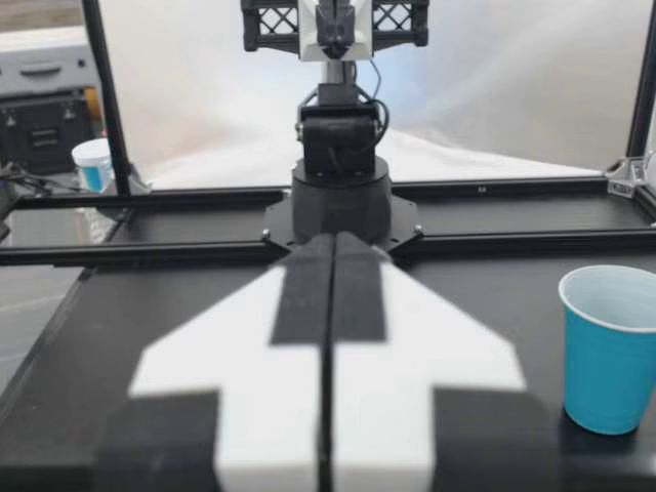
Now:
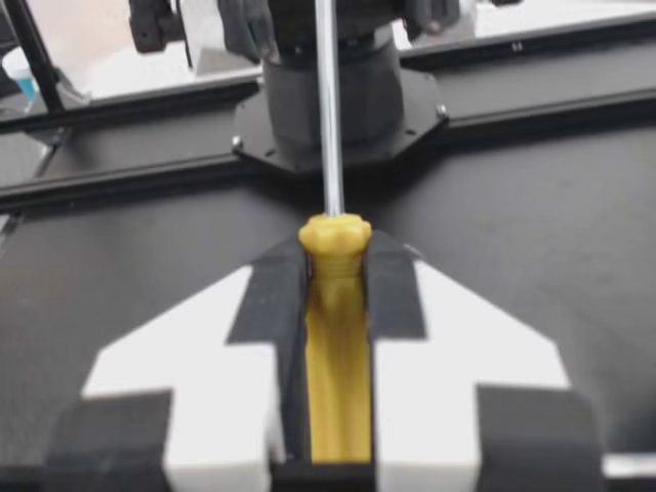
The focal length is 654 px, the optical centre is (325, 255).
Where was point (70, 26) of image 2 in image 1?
[146, 134]
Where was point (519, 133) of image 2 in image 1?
[474, 251]
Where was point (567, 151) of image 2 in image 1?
[506, 267]
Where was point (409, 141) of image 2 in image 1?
[392, 246]
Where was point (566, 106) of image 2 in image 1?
[509, 235]
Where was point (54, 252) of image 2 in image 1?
[122, 296]
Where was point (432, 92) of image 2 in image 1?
[413, 215]
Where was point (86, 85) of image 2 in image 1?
[150, 179]
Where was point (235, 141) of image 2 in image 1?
[264, 232]
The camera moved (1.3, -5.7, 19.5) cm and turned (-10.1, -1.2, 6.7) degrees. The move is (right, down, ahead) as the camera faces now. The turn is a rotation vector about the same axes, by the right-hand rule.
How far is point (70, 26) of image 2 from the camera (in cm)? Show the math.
Match in image 1: (146, 134)
Lens distortion: small
Without the rotation = (146, 134) rotated by (10.1, 1.2, -6.7) degrees = (132, 33)
Parallax in x = 132 - 70 = 62 px
Pixels from centre = 132 - 325 = -193 px
Depth = (focal length * move right - pixels from centre * move ahead) / parallax = (654 * 1.3 - (-193) * 19.5) / 62 = (850.2 - (-3763.5)) / 62 = 4613.7 / 62 = 74.4 cm
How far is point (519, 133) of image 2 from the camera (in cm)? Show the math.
Match in image 1: (474, 251)
Lens distortion: small
Without the rotation = (474, 251) rotated by (10.1, 1.2, -6.7) degrees = (483, 116)
Parallax in x = 483 - 519 = -36 px
Pixels from centre = 483 - 325 = 158 px
Depth = (focal length * move right - pixels from centre * move ahead) / parallax = (654 * 1.3 - 158 * 19.5) / (-36) = (850.2 - 3081) / (-36) = -2230.8 / (-36) = 62.0 cm
